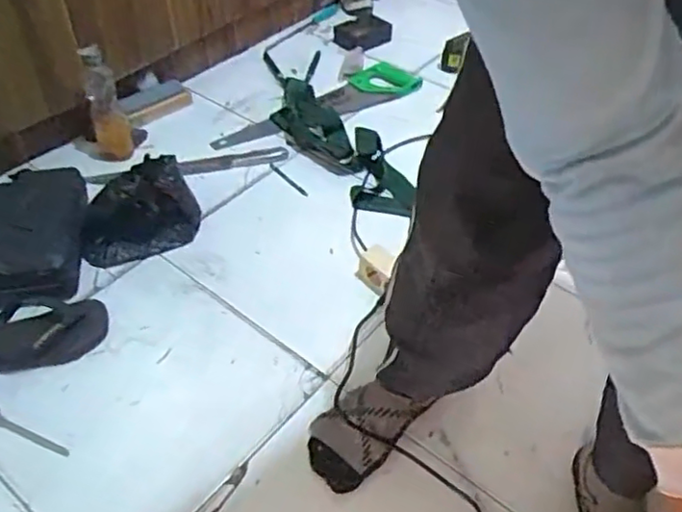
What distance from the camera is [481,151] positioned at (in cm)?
64.5

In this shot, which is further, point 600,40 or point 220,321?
point 220,321

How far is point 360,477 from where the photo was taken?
834 mm

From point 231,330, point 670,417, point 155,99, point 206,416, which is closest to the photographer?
point 670,417

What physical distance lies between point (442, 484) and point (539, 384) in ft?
0.72

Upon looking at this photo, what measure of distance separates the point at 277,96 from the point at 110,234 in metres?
0.56

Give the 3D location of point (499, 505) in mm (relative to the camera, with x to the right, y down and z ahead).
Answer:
(206, 324, 830)

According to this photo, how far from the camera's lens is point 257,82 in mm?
1475

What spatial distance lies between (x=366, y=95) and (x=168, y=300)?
0.69 meters

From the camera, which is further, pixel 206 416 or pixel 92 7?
pixel 92 7

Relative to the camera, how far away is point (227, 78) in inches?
57.88

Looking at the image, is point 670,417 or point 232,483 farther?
point 232,483

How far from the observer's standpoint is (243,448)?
2.841ft

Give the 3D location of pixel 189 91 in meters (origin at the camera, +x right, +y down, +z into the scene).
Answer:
(-0.333, -0.362, 1.412)

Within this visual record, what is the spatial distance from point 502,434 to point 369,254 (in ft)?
1.16

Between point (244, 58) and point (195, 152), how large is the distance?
1.171 ft

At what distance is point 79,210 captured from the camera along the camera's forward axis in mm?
1161

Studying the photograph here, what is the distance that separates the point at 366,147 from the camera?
123.1 cm

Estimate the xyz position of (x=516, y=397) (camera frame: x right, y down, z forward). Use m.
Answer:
(0.256, 0.208, 0.935)

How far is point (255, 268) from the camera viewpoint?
1123 millimetres

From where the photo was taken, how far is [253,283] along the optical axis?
1108 millimetres

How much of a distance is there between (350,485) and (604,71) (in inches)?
25.53

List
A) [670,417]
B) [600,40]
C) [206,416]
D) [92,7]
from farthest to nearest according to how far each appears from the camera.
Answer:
1. [92,7]
2. [206,416]
3. [670,417]
4. [600,40]
